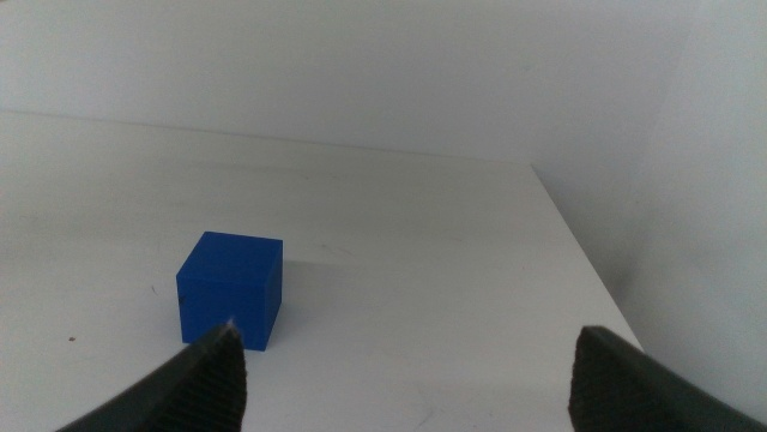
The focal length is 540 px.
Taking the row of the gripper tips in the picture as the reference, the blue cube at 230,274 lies above it.
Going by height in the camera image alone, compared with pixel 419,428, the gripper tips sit higher.
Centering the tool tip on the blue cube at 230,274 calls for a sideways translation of 9.7 cm left.
